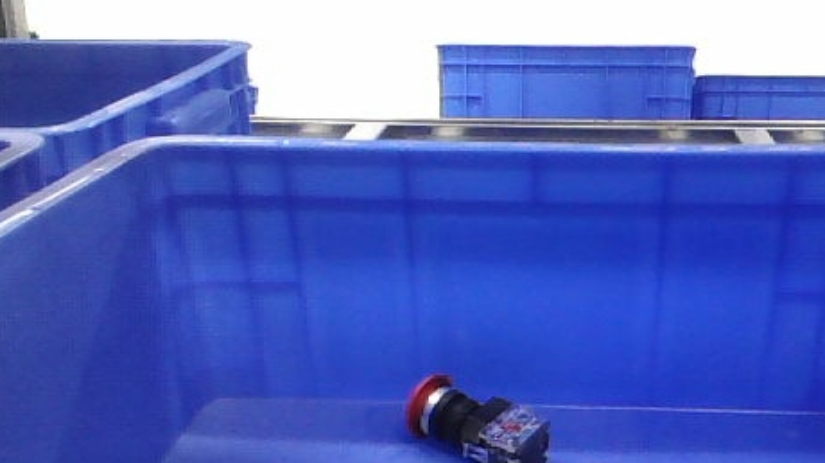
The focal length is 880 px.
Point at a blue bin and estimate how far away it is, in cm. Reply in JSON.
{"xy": [565, 83], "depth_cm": 146.9}
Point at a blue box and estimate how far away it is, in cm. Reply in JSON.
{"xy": [725, 97], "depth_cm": 174.4}
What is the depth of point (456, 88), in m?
1.486
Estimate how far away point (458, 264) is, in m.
0.492
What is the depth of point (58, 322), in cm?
38.8
